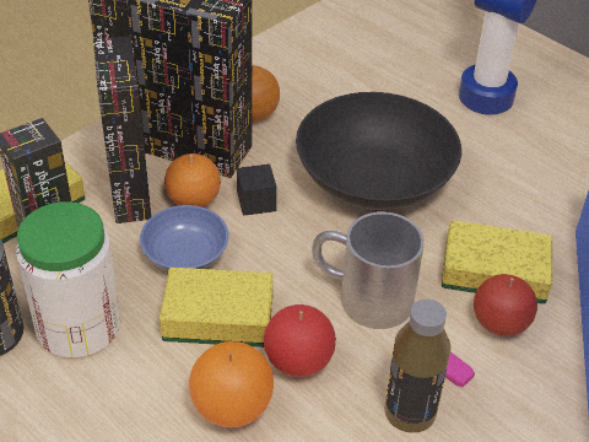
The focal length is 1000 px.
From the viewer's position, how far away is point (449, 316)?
1.019 m

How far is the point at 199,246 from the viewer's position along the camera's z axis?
1073mm

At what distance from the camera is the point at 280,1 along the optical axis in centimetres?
264.6

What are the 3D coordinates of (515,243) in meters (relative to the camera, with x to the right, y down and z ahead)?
(0.232, 0.024, 1.047)

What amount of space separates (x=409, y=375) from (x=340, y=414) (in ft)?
0.332

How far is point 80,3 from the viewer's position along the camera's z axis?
2616 millimetres

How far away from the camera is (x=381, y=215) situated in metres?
0.992

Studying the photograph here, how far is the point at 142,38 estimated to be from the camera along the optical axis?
1061 millimetres

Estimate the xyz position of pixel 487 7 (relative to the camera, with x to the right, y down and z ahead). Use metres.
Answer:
(0.226, -0.249, 1.160)

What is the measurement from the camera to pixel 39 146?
884 millimetres

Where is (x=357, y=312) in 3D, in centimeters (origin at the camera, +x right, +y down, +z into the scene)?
(6.3, 9.1, 99.8)

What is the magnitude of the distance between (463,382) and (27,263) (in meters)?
0.419

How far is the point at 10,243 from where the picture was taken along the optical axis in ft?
3.522

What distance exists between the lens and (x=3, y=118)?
7.463 feet

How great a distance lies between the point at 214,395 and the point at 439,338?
0.202 meters
